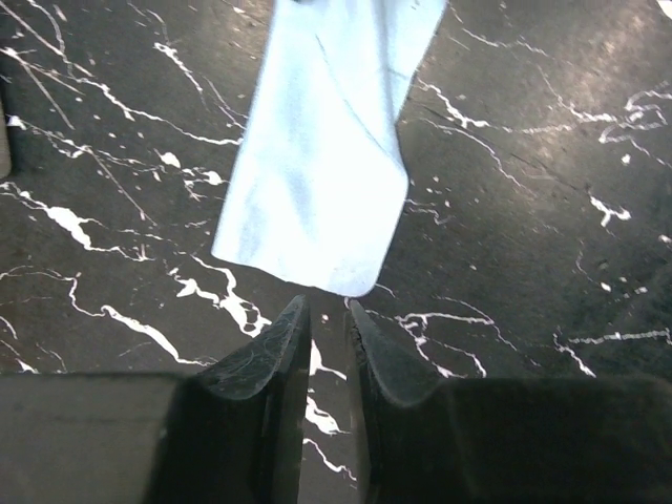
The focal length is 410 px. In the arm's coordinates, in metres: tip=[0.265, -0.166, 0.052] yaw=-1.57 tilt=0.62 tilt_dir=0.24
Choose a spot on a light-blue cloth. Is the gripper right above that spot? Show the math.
Light-blue cloth: pixel (316, 196)
Spot straight below the gripper: (339, 273)
Offset right in the picture ≈ -0.010 m
Offset up in the picture ≈ 0.034 m
Picture right, in the arm's axes = (cos(yaw), sin(yaw)) = (cos(-1.57), sin(-1.57)) = (0.001, -1.000)
Picture up, in the arm's axes = (-sin(yaw), cos(yaw)) = (1.000, 0.001)
Move = offset right · picture right + offset up · picture up = -0.010 · (0.001, -1.000) + 0.034 · (1.000, 0.001) = (0.034, 0.010) m
New position = tip + move = (0.265, -0.166) + (0.034, 0.010) = (0.299, -0.156) m
Distance to move = √(0.034² + 0.010²) = 0.035 m
Lined up (within 0.02 m)? 0.035 ≥ 0.02, so no
